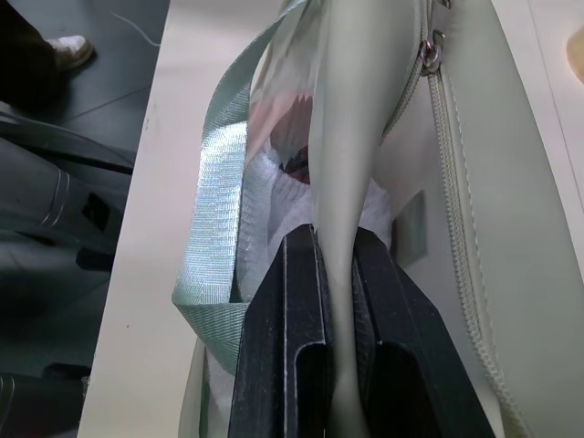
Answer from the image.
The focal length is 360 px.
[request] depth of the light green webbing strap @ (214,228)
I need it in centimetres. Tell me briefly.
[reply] Looks like 13.1 centimetres.
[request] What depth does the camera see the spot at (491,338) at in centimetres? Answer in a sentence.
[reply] That's 7.0 centimetres.
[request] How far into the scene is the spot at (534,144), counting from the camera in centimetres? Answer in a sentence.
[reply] It's about 9.0 centimetres away.
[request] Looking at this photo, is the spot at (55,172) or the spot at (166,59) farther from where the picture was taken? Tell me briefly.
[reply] The spot at (55,172), by depth.
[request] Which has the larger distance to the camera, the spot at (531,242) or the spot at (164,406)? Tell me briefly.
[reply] The spot at (164,406), I'd say.
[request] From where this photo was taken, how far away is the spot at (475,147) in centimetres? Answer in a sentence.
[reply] The camera is 8.5 centimetres from the spot at (475,147).
